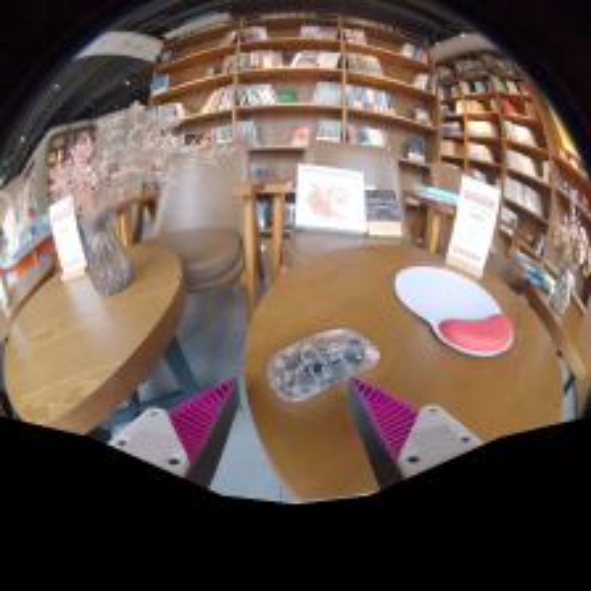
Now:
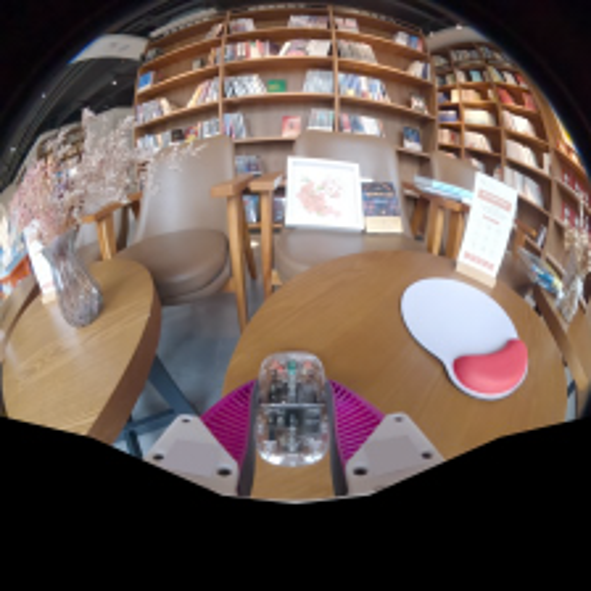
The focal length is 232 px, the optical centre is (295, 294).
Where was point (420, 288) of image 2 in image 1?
[413, 272]
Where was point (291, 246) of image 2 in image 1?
[300, 244]
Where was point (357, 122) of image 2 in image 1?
[363, 133]
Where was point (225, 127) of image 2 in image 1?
[238, 134]
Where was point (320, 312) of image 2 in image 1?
[327, 284]
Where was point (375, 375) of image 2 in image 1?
[372, 328]
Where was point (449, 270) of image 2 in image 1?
[440, 261]
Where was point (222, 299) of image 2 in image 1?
[230, 297]
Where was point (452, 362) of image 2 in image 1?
[438, 324]
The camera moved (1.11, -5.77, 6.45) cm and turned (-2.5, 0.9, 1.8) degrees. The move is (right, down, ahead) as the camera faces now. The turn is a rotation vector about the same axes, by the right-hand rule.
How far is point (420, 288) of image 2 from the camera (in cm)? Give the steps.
Same point in image 1: (413, 272)
Lens distortion: too large to triangulate
Estimated depth ≈ 34.7 cm
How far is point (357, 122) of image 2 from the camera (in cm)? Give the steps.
Same point in image 1: (363, 133)
Lens distortion: too large to triangulate
Estimated depth ≈ 135.8 cm
